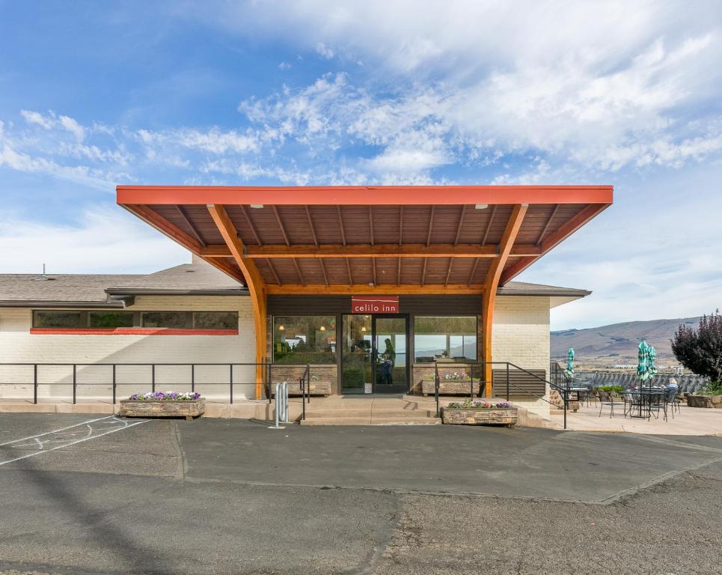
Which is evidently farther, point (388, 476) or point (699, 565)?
point (388, 476)

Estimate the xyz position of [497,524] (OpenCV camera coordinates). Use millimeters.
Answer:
(1358, 2362, 4824)

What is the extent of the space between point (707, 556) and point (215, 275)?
1469 cm

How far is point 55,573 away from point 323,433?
20.0 feet

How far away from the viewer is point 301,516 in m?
4.99

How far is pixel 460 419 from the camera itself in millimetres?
10594

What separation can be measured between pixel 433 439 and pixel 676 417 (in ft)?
30.8

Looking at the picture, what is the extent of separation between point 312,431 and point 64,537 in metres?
5.74

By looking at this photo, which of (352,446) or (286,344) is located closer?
(352,446)

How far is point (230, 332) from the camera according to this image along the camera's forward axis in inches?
551

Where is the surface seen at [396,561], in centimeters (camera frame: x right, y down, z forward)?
(29, 226, 398)

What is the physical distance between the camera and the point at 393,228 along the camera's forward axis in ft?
35.2

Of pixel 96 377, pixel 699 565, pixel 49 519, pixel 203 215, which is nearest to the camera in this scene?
pixel 699 565

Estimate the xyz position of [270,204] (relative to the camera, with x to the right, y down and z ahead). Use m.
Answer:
(-1.68, -1.54, 8.98)

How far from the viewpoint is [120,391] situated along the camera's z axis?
13.9 meters

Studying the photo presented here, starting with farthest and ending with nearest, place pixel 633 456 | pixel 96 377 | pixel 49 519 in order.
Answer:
pixel 96 377
pixel 633 456
pixel 49 519

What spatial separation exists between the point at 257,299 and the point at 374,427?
4.74m

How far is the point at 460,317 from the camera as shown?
14195 millimetres

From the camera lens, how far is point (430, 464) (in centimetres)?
719

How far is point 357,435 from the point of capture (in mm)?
9383

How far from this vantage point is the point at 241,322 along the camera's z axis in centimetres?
1405

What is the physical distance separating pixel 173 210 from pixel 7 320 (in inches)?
321

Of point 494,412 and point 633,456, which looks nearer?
point 633,456
